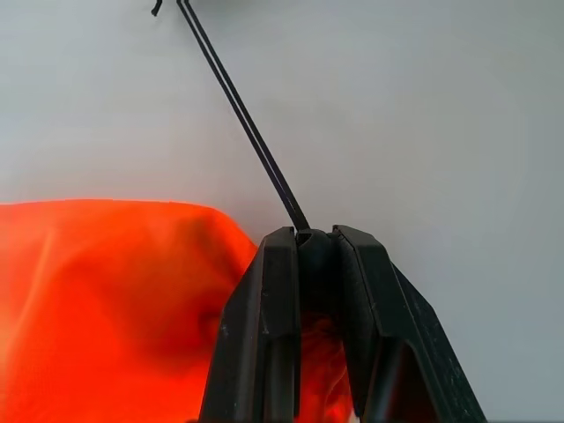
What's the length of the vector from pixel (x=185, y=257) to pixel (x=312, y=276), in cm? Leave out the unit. 3.4
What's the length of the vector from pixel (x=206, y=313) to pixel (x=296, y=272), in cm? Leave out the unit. 3.6
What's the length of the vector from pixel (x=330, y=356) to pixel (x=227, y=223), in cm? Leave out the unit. 4.6
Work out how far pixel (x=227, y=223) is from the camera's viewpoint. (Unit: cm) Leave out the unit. 10.4
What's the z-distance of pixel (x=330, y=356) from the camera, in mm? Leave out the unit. 85
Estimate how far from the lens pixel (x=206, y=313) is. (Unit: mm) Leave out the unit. 93
